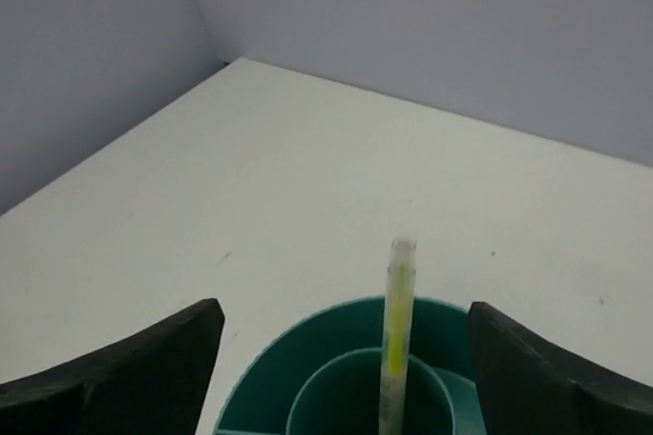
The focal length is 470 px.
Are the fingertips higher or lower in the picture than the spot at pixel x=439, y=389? Higher.
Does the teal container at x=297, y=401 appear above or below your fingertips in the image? Below.
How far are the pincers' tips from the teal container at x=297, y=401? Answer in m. About 0.049 m.
